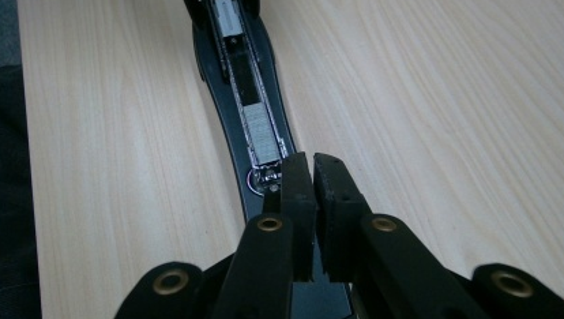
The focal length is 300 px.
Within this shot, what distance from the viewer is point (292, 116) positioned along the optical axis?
20.7 centimetres

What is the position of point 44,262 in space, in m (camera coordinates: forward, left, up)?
(0.170, 0.137, -0.059)

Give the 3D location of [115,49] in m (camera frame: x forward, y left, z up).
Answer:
(0.226, 0.128, 0.084)

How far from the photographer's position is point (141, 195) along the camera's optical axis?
0.609 ft

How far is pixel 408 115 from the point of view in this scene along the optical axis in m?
0.21

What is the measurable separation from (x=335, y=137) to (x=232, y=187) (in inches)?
3.04

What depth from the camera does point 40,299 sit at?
16.6 cm

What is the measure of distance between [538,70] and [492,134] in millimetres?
75

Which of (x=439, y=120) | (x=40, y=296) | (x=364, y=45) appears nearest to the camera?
(x=40, y=296)

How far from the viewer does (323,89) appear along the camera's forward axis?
0.22 meters

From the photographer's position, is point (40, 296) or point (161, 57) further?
point (161, 57)

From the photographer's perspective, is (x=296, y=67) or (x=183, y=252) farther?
(x=296, y=67)

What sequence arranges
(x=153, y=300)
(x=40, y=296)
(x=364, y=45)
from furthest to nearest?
(x=364, y=45), (x=40, y=296), (x=153, y=300)

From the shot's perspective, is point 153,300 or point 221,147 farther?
point 221,147

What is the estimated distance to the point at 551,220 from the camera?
0.604ft

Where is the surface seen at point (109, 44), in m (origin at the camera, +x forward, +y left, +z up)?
(0.228, 0.133, 0.089)

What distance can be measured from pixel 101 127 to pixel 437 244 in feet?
0.76

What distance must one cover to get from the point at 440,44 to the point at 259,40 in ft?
0.49

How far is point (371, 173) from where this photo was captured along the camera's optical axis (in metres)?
0.19

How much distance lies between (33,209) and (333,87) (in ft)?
0.70

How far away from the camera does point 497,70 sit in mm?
225

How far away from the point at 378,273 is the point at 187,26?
238mm

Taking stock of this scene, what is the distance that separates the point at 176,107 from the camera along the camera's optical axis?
0.685ft
